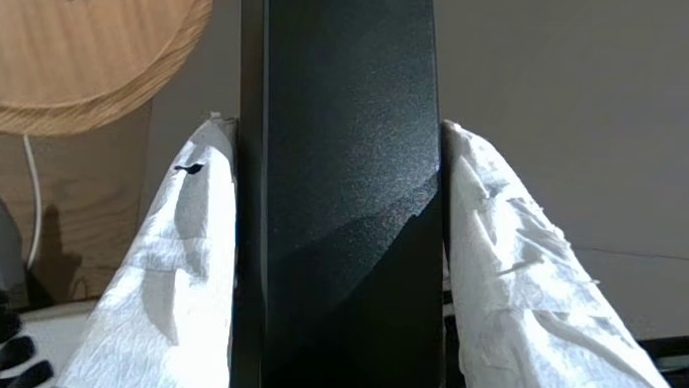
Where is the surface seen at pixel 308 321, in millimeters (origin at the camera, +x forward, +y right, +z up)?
(93, -5, -18)

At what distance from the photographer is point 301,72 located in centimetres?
9.8

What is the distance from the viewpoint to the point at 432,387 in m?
0.098

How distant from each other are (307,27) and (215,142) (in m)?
0.023

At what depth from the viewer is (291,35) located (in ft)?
0.321

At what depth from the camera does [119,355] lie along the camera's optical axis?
0.216ft

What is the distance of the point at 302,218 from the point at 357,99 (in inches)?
0.80

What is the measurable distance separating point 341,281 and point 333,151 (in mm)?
19

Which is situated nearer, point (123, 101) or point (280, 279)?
point (280, 279)

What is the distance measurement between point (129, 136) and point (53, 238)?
270 mm

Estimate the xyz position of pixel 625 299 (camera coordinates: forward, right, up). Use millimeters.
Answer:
(972, 399, -149)

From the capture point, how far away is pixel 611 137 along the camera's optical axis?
995 millimetres

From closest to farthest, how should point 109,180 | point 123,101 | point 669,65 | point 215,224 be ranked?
point 215,224 < point 123,101 < point 669,65 < point 109,180

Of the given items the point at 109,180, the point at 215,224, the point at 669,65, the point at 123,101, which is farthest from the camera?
the point at 109,180

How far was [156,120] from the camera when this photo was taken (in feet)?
4.394

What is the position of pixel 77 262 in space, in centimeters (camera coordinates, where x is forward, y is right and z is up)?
(122.6, -52.2, -13.4)

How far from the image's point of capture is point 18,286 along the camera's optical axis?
2.638 feet

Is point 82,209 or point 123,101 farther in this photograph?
point 82,209

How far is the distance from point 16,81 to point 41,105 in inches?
0.93

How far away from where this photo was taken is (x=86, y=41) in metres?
0.420

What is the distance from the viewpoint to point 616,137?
99.3 centimetres

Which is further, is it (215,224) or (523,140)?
(523,140)
